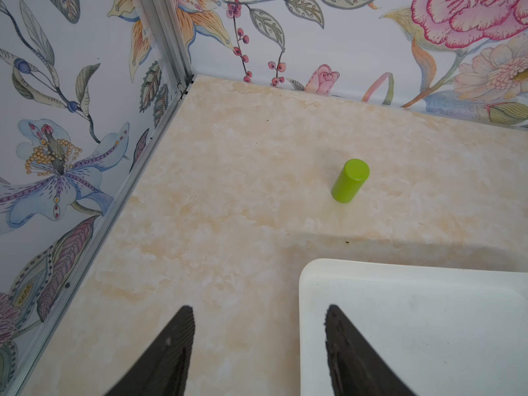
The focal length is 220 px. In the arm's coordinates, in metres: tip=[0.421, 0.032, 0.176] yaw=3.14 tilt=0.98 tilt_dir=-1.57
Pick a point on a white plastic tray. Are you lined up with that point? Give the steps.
White plastic tray: at (469, 332)
Going straight down, the gripper lands at: (262, 323)
Error right in the image ≈ 0.220 m
Error up in the image ≈ -0.009 m
Image right, in the arm's axes = (cos(yaw), sin(yaw)) = (cos(3.14), sin(3.14)) = (-1.000, 0.002)
Image up, in the arm's axes = (-sin(yaw), cos(yaw)) = (-0.002, -1.000)
Move = error right × image right + error up × image up = 0.220 × (-1.000, 0.002) + (-0.009) × (-0.002, -1.000) = (-0.220, 0.009) m
Goal = tip + move = (0.421, 0.032) + (-0.220, 0.009) = (0.201, 0.041) m
Distance to move = √((-0.220)² + 0.009²) = 0.220 m
Lined up (within 0.02 m)? 0.220 ≥ 0.02, so no
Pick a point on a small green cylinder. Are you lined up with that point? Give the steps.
Small green cylinder: at (354, 174)
Going straight down, the gripper lands at: (262, 323)
Error right in the image ≈ 0.109 m
Error up in the image ≈ 0.141 m
Image right, in the arm's axes = (cos(yaw), sin(yaw)) = (cos(3.14), sin(3.14)) = (-1.000, 0.002)
Image up, in the arm's axes = (-sin(yaw), cos(yaw)) = (-0.002, -1.000)
Move = error right × image right + error up × image up = 0.109 × (-1.000, 0.002) + 0.141 × (-0.002, -1.000) = (-0.109, -0.141) m
Goal = tip + move = (0.421, 0.032) + (-0.109, -0.141) = (0.312, -0.109) m
Distance to move = √((-0.109)² + (-0.141)²) = 0.178 m
Lined up (within 0.02 m)? 0.178 ≥ 0.02, so no
